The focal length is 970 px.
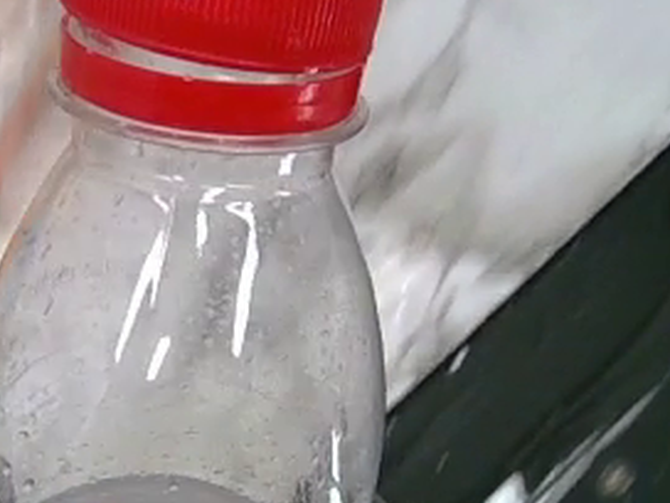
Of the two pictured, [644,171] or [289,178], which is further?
[644,171]

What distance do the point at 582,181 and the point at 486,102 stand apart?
4.6 cm

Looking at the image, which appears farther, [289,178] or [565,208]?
[565,208]

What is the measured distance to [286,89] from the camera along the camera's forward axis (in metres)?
0.089

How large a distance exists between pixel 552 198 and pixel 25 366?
11.48 inches

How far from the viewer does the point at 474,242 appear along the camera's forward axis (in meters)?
0.356

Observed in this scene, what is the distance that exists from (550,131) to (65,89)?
29.1 cm

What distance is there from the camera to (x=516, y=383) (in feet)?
1.177

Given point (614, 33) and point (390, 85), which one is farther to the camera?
point (614, 33)

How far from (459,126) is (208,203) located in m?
0.270

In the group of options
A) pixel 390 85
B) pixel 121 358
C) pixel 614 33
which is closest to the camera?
pixel 121 358

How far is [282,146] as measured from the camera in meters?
0.093

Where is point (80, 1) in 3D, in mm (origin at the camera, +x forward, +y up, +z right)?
(88, 22, -23)

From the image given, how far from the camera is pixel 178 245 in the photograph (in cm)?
9.3

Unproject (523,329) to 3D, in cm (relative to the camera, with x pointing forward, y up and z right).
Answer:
(36.0, -2.9, 6.7)

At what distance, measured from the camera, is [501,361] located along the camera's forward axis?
35.7 cm

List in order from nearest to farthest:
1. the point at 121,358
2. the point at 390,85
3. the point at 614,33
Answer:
the point at 121,358 < the point at 390,85 < the point at 614,33

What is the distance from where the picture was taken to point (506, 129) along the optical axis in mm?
360

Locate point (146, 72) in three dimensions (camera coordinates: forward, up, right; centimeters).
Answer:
(8.7, 1.6, -1.7)

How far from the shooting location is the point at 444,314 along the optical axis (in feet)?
1.154

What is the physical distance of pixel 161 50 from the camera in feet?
0.278
